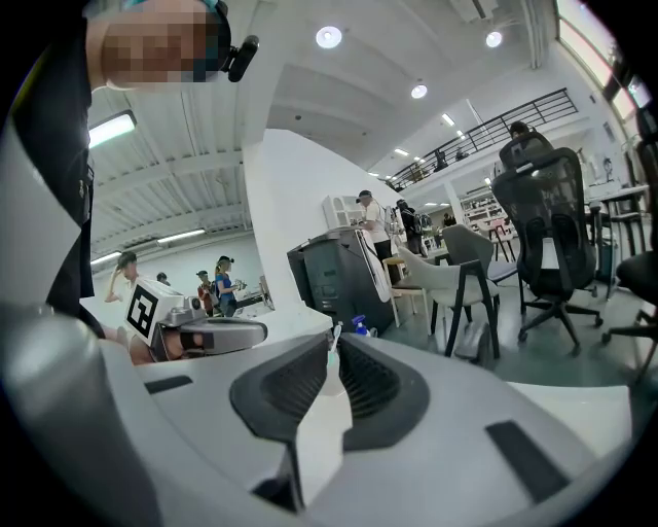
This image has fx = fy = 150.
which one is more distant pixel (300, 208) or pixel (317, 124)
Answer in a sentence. Checking pixel (300, 208) against pixel (317, 124), the farther from the camera turns out to be pixel (317, 124).
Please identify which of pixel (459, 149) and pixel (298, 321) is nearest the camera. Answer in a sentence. Between pixel (459, 149) and pixel (298, 321), the lens is nearest to pixel (298, 321).
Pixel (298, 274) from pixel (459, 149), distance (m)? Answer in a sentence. The Euclidean distance from pixel (298, 274) to pixel (459, 149) measures 6.12 meters.
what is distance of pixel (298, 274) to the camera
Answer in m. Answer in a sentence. The depth at pixel (298, 274) is 1.73 meters.
